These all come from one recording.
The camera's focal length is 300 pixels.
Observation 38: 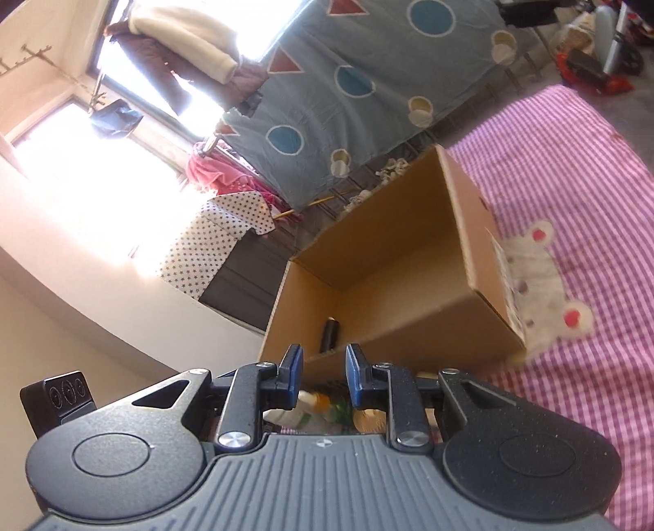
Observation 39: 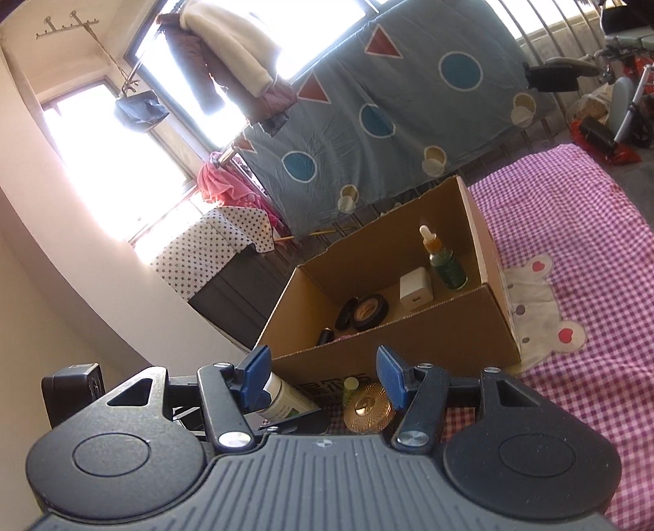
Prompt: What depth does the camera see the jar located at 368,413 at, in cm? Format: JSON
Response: {"answer_cm": 27}

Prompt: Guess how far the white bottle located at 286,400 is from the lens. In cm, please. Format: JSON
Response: {"answer_cm": 31}

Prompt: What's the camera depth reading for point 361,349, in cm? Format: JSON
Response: {"answer_cm": 27}

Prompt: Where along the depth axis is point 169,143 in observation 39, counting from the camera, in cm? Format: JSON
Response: {"answer_cm": 194}

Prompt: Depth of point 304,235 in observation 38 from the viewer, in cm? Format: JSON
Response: {"answer_cm": 202}

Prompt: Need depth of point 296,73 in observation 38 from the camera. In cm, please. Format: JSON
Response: {"answer_cm": 127}

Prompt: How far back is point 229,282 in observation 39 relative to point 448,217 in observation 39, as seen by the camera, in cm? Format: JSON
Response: {"answer_cm": 92}

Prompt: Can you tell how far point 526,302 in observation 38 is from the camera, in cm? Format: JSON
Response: {"answer_cm": 23}

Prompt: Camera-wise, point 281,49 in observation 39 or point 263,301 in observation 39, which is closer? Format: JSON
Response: {"answer": "point 281,49 in observation 39"}

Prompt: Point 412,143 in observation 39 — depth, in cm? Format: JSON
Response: {"answer_cm": 139}

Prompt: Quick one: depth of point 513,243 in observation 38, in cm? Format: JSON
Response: {"answer_cm": 28}

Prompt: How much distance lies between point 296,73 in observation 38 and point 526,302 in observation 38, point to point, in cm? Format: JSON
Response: {"answer_cm": 150}

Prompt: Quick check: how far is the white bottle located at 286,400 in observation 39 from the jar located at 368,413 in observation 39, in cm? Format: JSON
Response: {"answer_cm": 9}

